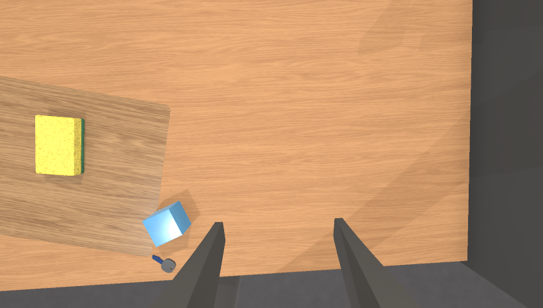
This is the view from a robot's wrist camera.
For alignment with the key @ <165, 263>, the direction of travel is left.
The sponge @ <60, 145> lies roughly 43 centimetres from the fingertips.
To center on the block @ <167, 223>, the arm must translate left.
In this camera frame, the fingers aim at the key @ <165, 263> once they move down.
